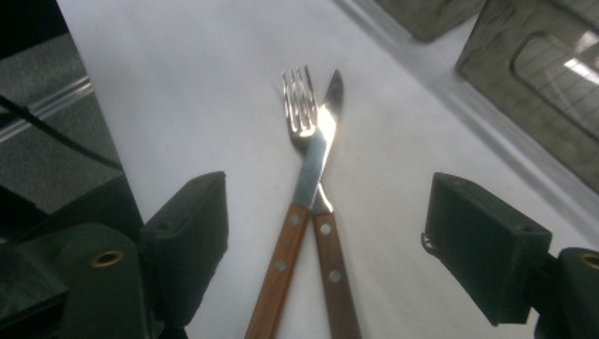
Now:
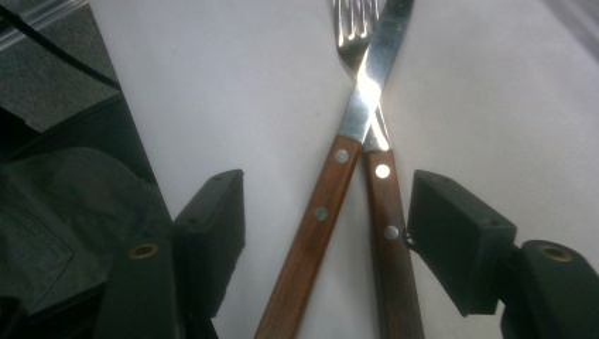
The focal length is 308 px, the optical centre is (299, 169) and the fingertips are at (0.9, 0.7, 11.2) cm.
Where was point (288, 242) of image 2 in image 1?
[258, 290]
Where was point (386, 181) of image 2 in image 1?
[329, 237]
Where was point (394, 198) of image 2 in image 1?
[336, 249]
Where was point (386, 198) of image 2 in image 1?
[330, 249]
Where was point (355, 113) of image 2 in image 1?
[304, 185]
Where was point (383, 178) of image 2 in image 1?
[326, 235]
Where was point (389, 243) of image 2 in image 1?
[334, 285]
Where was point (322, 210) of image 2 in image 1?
[281, 263]
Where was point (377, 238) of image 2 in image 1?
[325, 281]
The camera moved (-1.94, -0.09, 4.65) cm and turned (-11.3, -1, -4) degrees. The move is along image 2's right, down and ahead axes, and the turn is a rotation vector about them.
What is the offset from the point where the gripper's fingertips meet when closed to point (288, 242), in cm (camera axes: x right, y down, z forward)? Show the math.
In image 1: (258, 290)
Lens distortion: small
With the camera's turn undone = (258, 290) rotated by (11.3, 1, 4) degrees = (260, 221)
Parallax in x = 260 - 288 = -28 px
Pixels from centre = 260 - 299 = -39 px
Depth = (focal length * move right - pixels from centre * move ahead) / parallax = (308 * (-1.94) - (-39) * 4.65) / (-28) = (-597.52 - (-181.35)) / (-28) = -416.17 / (-28) = 14.9 cm
Right of the camera = (x - centre x) * depth / focal length = (288 - 299) * 14.9 / 308 = -0.5 cm
Down from the camera = (y - centre y) * depth / focal length = (242 - 169) * 14.9 / 308 = 3.5 cm
From the fingertips = (right, down, depth) - fingertips = (-0.5, 3.5, 14.9) - (0.9, 0.7, 11.2) = (-1.4, 2.8, 3.7) cm
Would closing now pinch that exact spot? no
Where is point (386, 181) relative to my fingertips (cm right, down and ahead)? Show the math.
In image 1: (329, 237)
Lens distortion: small
With the camera's turn undone = (329, 237) rotated by (11.3, 1, 4) degrees = (331, 177)
Parallax in x = 331 - 386 = -55 px
Pixels from centre = 331 - 299 = 32 px
Depth = (focal length * move right - pixels from centre * move ahead) / parallax = (308 * (-1.94) - 32 * 4.65) / (-55) = (-597.52 - 148.8) / (-55) = -746.32 / (-55) = 13.6 cm
Right of the camera = (x - centre x) * depth / focal length = (386 - 299) * 13.6 / 308 = 3.8 cm
Down from the camera = (y - centre y) * depth / focal length = (181 - 169) * 13.6 / 308 = 0.5 cm
From the fingertips = (right, down, depth) - fingertips = (3.8, 0.5, 13.6) - (0.9, 0.7, 11.2) = (2.9, -0.2, 2.4) cm
Would closing now pinch that exact spot? no
